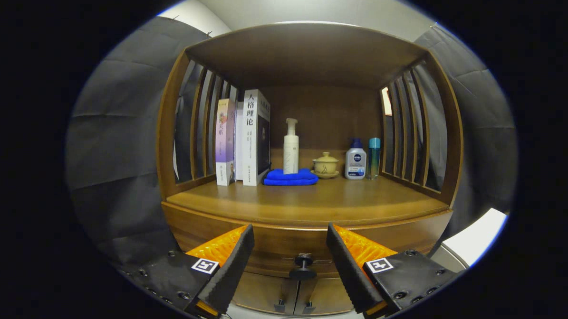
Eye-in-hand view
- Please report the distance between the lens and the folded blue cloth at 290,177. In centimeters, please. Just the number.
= 37.2
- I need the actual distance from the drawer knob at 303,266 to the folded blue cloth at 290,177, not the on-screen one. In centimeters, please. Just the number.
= 24.3
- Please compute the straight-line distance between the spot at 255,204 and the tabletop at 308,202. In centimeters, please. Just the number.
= 9.1
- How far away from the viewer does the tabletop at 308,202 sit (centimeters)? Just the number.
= 25.9
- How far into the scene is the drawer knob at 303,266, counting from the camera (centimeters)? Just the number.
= 15.6
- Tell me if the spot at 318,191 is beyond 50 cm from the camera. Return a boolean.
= False
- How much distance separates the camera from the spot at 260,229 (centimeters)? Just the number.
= 18.5
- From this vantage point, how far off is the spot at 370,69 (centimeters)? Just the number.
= 32.0
